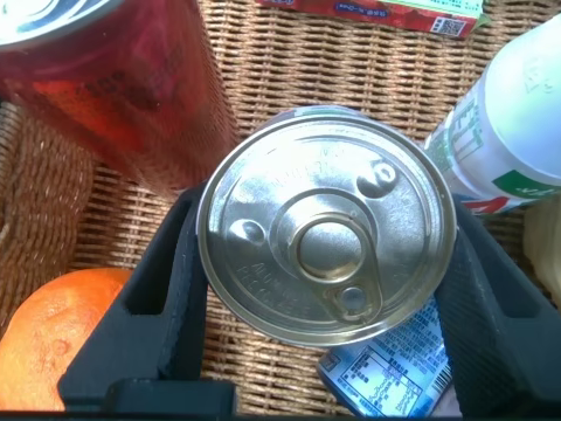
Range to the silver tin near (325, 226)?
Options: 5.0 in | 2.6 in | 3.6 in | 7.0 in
3.6 in
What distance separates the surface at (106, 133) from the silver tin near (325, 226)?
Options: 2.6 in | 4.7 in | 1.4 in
2.6 in
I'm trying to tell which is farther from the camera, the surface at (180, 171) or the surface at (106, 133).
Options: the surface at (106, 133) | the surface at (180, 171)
the surface at (180, 171)
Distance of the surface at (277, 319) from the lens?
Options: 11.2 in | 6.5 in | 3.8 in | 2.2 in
3.8 in
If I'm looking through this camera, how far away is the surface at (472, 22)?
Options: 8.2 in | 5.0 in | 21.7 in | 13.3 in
8.2 in
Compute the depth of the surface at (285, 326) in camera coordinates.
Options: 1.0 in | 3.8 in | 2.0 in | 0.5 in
3.8 in
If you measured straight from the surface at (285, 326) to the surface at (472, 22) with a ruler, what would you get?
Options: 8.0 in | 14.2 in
8.0 in
